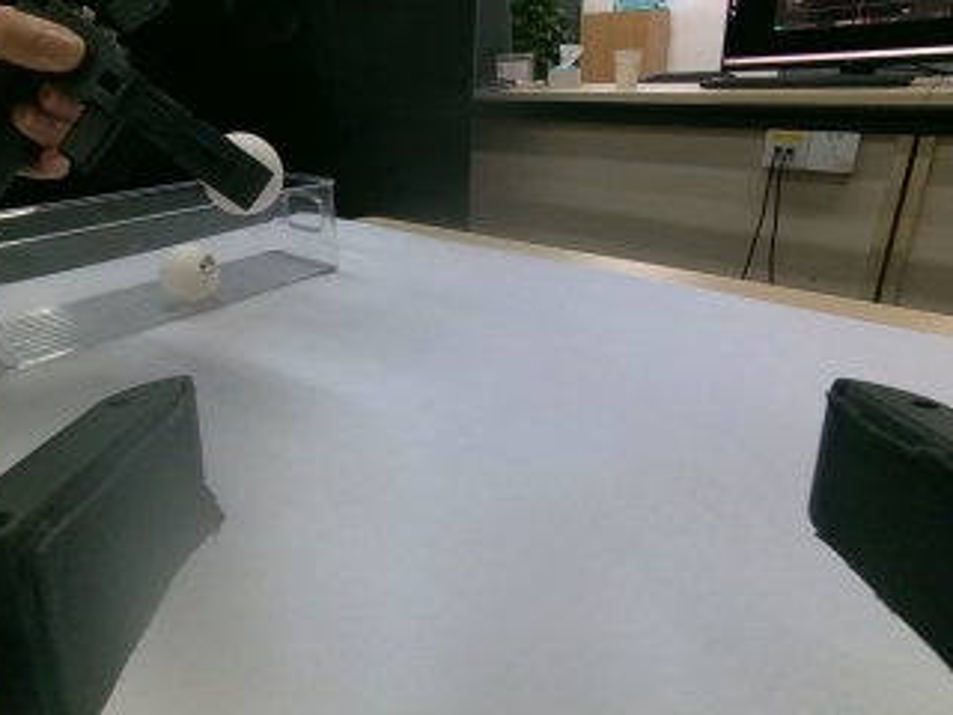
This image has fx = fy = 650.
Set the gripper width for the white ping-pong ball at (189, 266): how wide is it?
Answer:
3.7 centimeters.
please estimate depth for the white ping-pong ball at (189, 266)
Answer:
43.0 centimeters.
